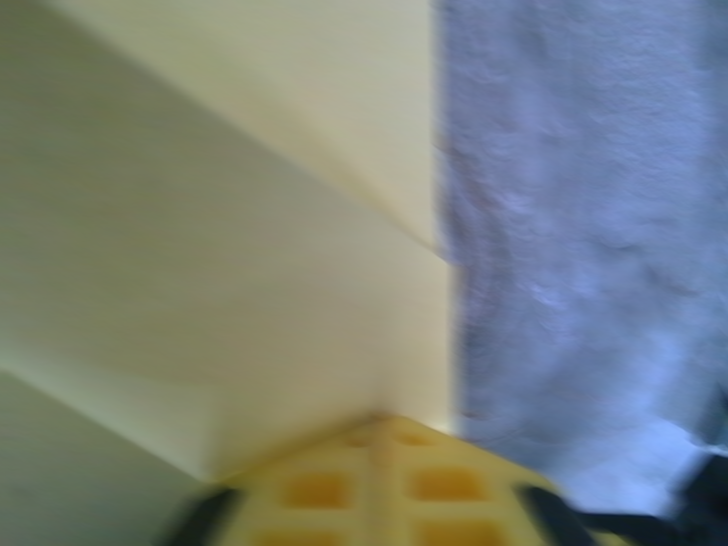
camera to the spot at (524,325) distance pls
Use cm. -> 11.8
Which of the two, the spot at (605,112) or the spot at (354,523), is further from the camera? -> spot at (605,112)
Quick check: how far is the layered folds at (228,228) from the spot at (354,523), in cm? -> 4.0
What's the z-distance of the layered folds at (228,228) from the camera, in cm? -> 5.6
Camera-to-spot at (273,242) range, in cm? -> 6.1
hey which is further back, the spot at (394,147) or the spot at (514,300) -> spot at (514,300)
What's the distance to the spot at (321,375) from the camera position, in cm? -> 7.5
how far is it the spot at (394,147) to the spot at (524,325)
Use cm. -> 7.0
